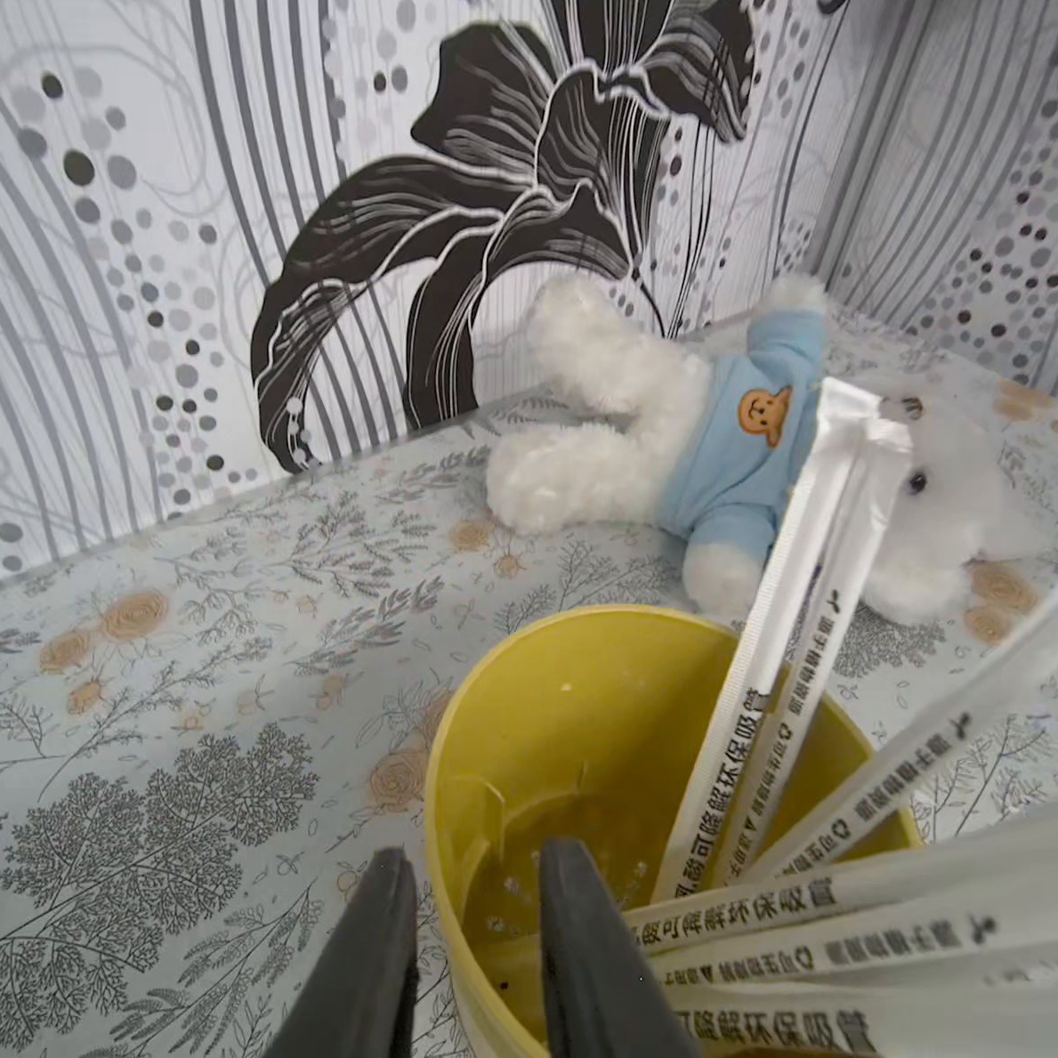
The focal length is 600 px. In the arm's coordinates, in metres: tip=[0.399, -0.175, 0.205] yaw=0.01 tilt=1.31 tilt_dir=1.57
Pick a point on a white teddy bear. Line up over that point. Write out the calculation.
White teddy bear: pixel (714, 437)
Going straight down, the gripper lands: below the image
Error right in the image: about 0.155 m
Error up in the image: about 0.277 m
Image right, in the arm's axes = (cos(yaw), sin(yaw)) = (cos(0.01), sin(0.01)) = (1.000, 0.010)
Image up, in the arm's axes = (-sin(yaw), cos(yaw)) = (-0.010, 1.000)
Move = error right * image right + error up * image up = 0.155 * (1.000, 0.010) + 0.277 * (-0.010, 1.000) = (0.152, 0.279) m
New position = tip + move = (0.399, -0.175) + (0.152, 0.279) = (0.551, 0.104) m
Distance to move = sqrt(0.152^2 + 0.279^2) = 0.318 m
Lined up before the move (within 0.02 m)? 0.318 >= 0.02, so no
